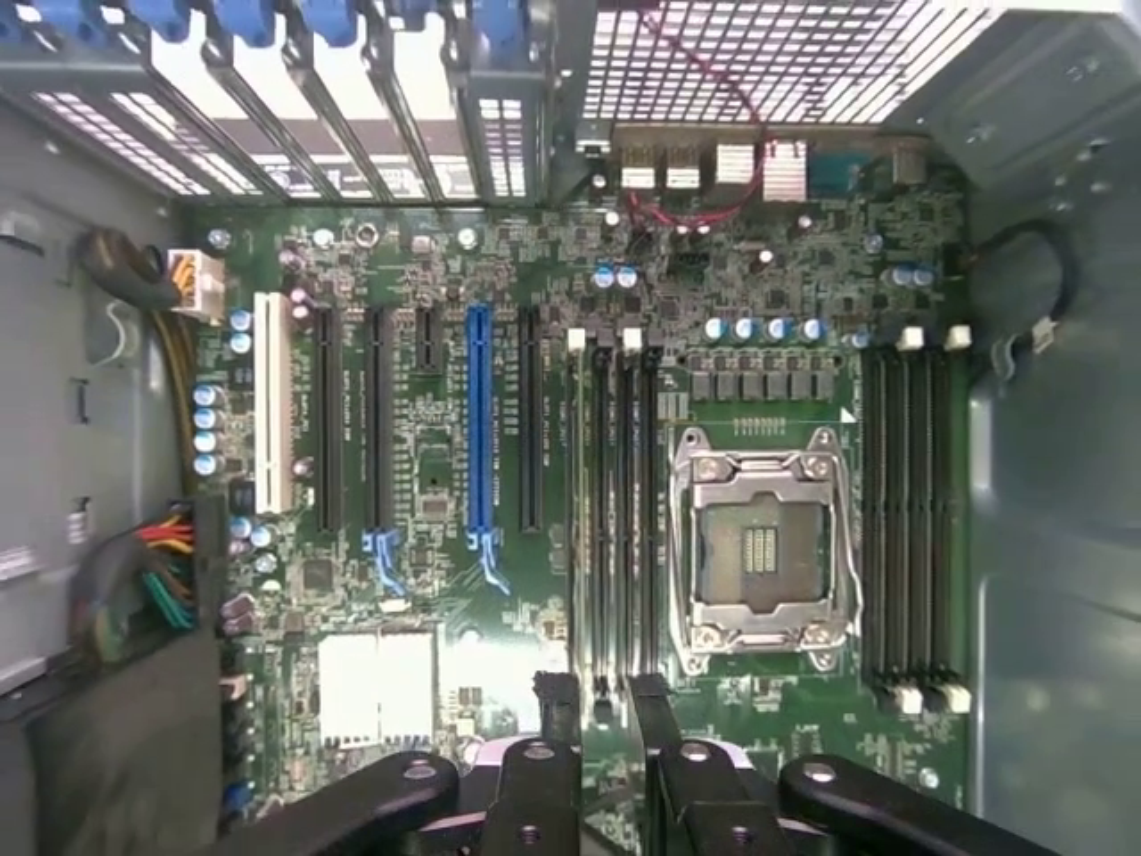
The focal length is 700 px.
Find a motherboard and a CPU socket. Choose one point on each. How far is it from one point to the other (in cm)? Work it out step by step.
Motherboard: pixel (596, 441), depth: about 29.3 cm
CPU socket: pixel (762, 566), depth: about 29.5 cm
Offset in the image plane: about 8.7 cm
Depth offset = 29.5 - 29.3 = 0.2 cm
Total distance = sqrt(offset in the image plane^2 + depth offset^2) = sqrt(8.7^2 + 0.2^2) = 8.7 cm
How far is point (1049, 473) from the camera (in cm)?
25.8
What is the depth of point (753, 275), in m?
0.297
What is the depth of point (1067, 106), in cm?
20.0
